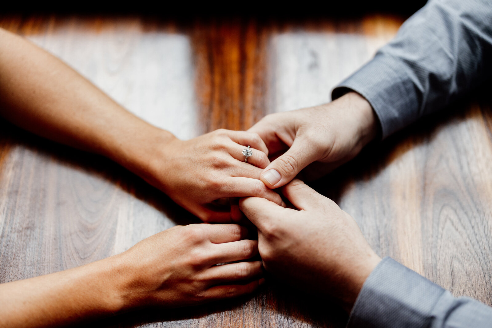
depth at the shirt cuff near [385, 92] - 55.2 centimetres
